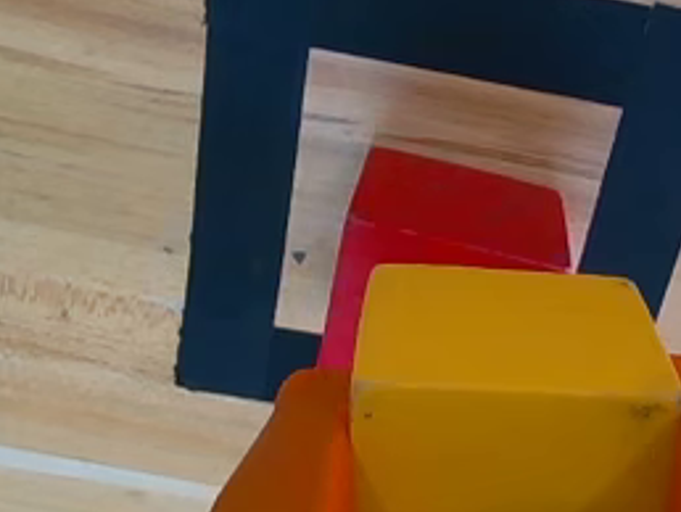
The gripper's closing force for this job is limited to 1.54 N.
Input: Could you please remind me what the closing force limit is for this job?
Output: The closing force limit is 1.54 N.
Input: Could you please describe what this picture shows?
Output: A yellow block sits between orange gripper fingers in front of a red block, above a wooden surface marked with a dark square outline.
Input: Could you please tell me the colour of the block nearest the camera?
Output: It is yellow.
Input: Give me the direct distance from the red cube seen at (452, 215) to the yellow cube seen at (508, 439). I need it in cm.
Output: I'd say 6.8 centimeters.
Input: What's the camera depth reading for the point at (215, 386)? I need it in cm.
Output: Its depth is about 24.0 centimeters.
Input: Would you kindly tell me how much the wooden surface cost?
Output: Sorry, I can't tell from the photo.
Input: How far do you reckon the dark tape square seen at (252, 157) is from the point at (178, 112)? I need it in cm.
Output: The distance is about 1.7 centimeters.
